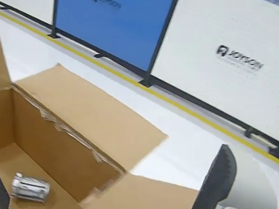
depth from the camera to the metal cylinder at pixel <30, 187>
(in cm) 39.9 cm
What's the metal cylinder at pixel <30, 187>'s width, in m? 0.041 m
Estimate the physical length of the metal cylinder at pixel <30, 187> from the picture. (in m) 0.068 m
